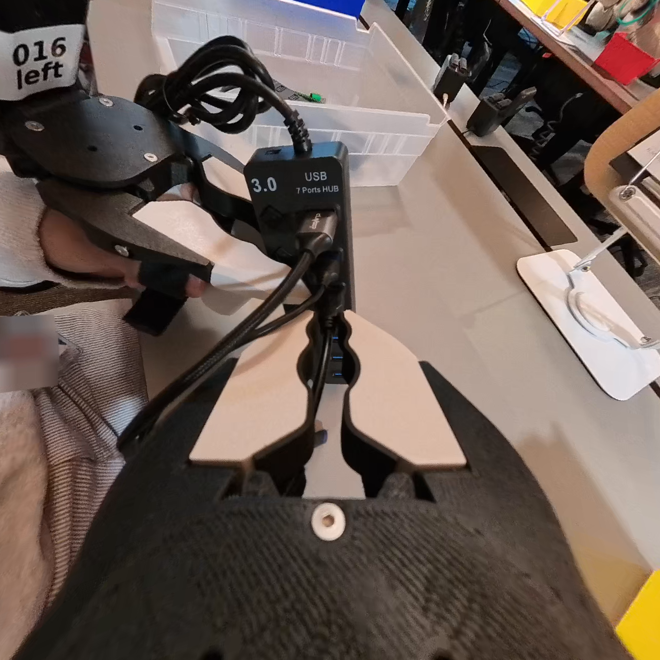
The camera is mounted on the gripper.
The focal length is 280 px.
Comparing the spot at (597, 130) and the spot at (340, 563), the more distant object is the spot at (597, 130).
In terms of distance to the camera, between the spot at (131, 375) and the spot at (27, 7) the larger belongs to the spot at (131, 375).
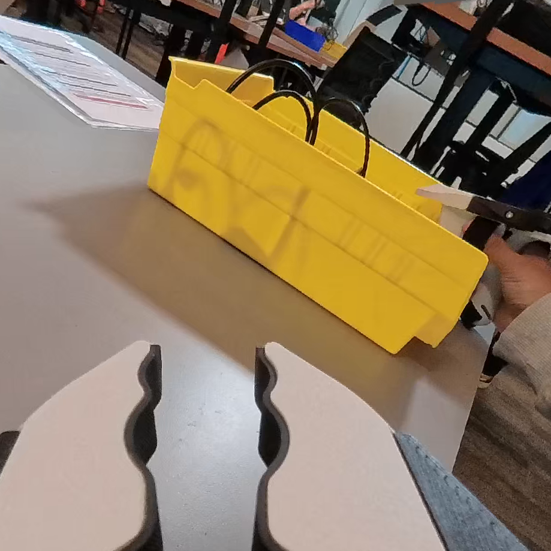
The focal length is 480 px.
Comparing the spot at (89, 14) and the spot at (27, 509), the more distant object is the spot at (89, 14).
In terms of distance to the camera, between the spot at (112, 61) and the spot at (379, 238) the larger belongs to the spot at (112, 61).
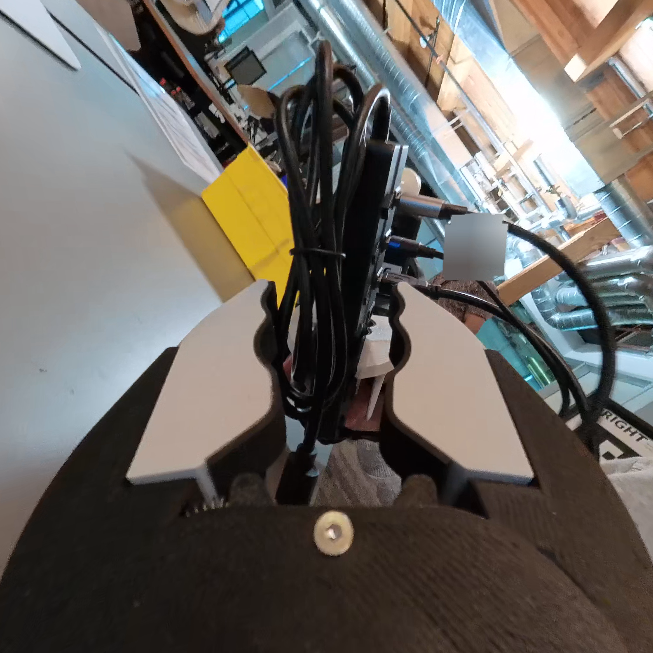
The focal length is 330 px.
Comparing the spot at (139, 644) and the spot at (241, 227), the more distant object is the spot at (241, 227).
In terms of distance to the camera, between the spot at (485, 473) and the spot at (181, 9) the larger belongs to the spot at (181, 9).
